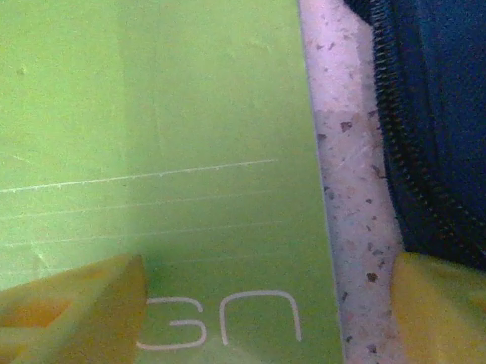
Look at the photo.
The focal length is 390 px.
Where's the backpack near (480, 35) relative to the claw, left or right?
right
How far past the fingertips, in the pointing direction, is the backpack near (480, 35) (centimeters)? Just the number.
2.3
